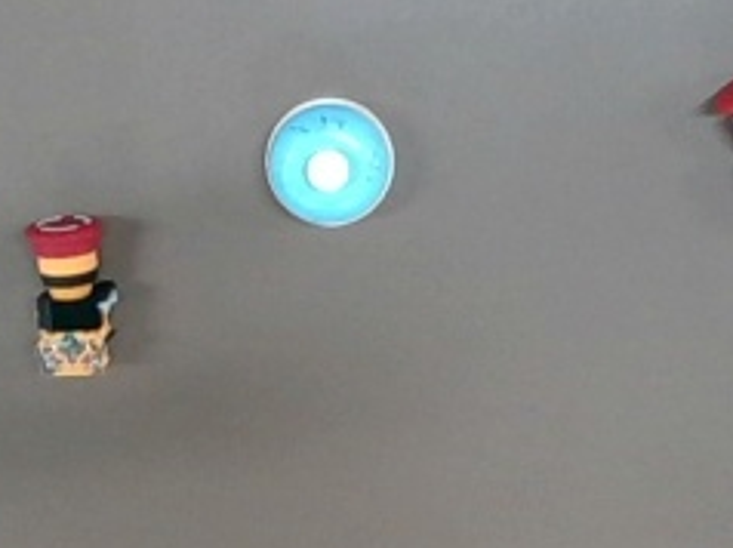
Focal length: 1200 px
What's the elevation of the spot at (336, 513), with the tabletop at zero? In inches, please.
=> 0.0 inches
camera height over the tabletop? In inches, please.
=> 23.7 inches
